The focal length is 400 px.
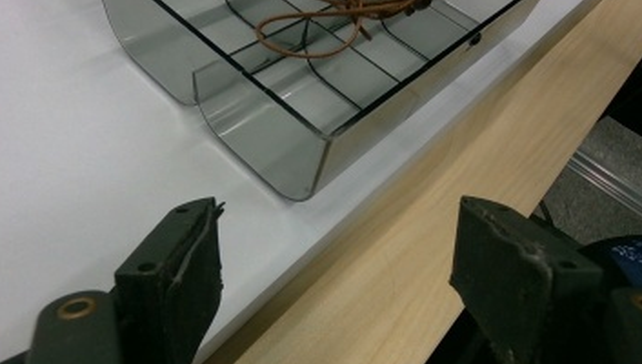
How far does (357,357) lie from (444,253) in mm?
62

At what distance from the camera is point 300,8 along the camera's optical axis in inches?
8.72

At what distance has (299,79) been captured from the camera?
0.613 ft

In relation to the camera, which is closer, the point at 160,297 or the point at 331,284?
the point at 160,297

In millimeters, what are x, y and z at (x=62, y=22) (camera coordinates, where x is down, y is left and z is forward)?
(-75, 121, 182)

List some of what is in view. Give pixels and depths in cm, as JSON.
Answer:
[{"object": "divider", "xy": [350, 66], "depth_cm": 20.0}, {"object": "bare wood strip", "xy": [430, 250], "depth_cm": 17.5}]

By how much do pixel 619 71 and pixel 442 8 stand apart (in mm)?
138

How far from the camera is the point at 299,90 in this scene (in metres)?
0.184

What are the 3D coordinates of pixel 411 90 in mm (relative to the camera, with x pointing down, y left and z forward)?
(-32, -32, 141)

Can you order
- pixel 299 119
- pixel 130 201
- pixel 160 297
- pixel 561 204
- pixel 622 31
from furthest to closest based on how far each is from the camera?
pixel 561 204, pixel 622 31, pixel 130 201, pixel 299 119, pixel 160 297

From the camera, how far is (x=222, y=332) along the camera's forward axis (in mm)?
122

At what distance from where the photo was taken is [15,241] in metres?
0.122

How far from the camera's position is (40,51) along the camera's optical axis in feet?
0.557

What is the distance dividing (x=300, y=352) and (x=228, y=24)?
0.522ft

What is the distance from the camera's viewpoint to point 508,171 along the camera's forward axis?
8.28 inches

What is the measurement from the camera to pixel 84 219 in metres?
0.131

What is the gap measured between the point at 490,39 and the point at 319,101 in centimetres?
8.3

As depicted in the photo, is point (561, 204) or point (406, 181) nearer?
point (406, 181)
